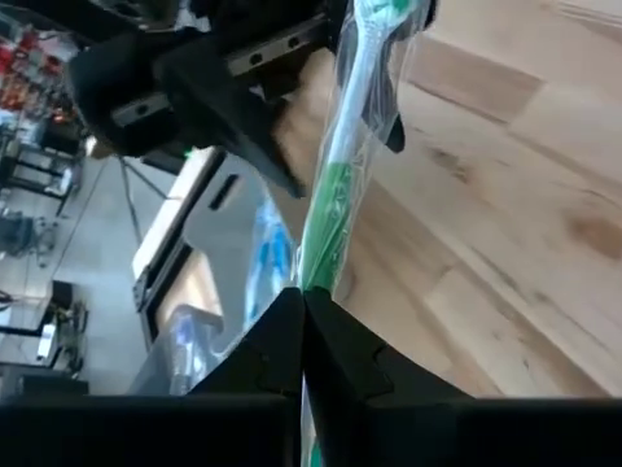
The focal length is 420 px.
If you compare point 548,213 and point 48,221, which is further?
point 48,221

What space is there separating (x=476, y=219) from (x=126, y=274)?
335.4cm

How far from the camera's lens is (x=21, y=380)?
3015mm

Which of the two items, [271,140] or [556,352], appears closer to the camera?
[271,140]

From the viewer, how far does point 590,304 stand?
0.258 m

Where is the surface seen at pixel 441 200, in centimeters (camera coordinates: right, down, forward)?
(10.4, -2.7, 35.0)

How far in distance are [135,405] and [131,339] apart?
10.375 ft

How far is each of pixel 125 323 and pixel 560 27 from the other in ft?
10.586

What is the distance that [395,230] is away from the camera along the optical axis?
375 mm

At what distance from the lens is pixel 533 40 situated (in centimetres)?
32.9

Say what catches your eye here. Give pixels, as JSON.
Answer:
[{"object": "clear wrapper", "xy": [341, 169]}]

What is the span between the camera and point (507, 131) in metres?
0.325

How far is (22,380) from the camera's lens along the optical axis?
302.0 cm

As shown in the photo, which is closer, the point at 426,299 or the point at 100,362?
the point at 426,299

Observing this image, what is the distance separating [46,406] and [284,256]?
39.9 cm

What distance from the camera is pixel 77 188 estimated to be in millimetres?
5029

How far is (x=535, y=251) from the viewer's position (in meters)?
0.287

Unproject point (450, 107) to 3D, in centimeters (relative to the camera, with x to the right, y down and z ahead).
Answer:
(11.7, -10.7, 36.8)
